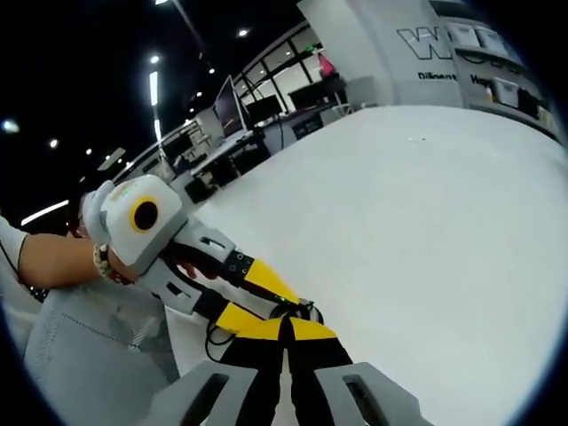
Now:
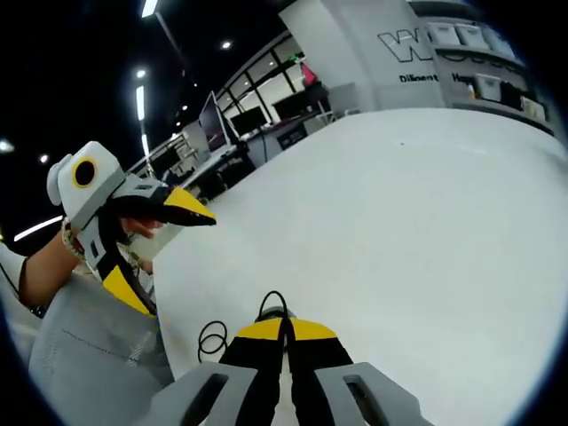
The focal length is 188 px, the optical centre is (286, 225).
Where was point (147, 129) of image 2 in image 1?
[160, 114]
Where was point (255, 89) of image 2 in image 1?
[271, 78]
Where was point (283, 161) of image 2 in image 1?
[298, 151]
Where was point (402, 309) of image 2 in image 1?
[425, 307]
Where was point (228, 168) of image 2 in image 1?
[242, 154]
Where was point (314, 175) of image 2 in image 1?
[333, 164]
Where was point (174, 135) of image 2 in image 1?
[187, 121]
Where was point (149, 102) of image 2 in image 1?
[163, 88]
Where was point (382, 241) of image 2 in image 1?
[405, 235]
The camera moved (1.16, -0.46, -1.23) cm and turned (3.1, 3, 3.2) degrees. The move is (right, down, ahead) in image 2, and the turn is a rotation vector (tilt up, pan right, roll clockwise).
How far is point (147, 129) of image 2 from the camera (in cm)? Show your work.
In image 1: (160, 114)
Lens distortion: too large to triangulate
Depth ~ 306.8 cm
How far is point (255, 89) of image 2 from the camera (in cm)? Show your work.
In image 1: (271, 78)
Lens distortion: too large to triangulate
Depth ~ 335.5 cm
